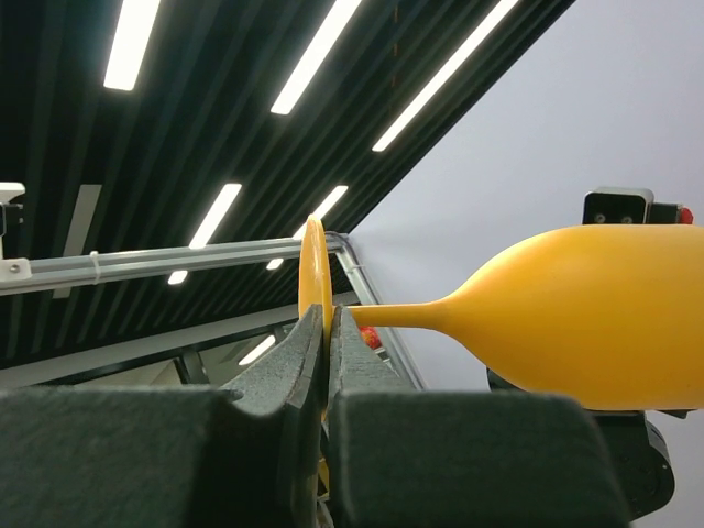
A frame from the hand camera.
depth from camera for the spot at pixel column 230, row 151 2.44 metres
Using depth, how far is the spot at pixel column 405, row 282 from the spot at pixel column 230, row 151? 1.90 metres
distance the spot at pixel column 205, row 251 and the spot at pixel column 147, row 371 3.75 metres
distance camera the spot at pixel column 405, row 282 0.85 metres
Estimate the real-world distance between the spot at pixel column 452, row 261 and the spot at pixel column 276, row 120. 1.89 metres
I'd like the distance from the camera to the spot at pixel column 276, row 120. 2.38 metres
